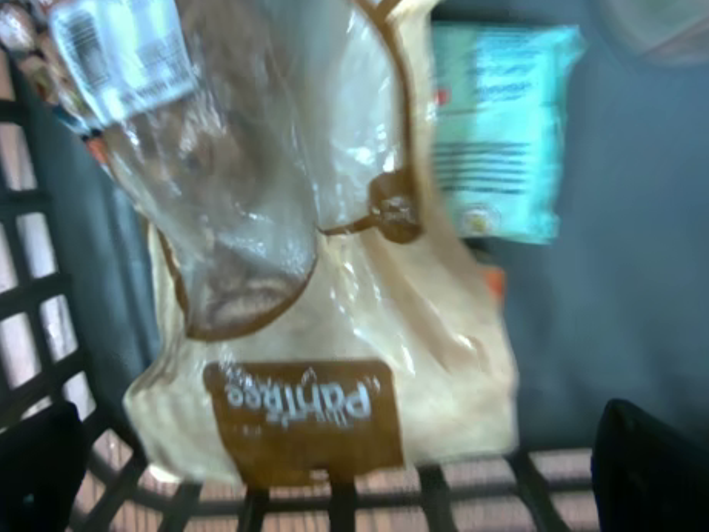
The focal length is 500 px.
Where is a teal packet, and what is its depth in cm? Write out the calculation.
Position in the image: (505, 65)
Edges: (502, 238), (508, 29)
Size in the image = √((508 - 502)² + (238 - 29)²) = 209 px
Actual size ≈ 7.0 cm
Depth = focal length · actual size / size in the image = 500 · 7.0 / 209 = 16.7 cm
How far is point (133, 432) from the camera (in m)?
0.23
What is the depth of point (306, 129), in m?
0.16
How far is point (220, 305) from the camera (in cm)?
18.4
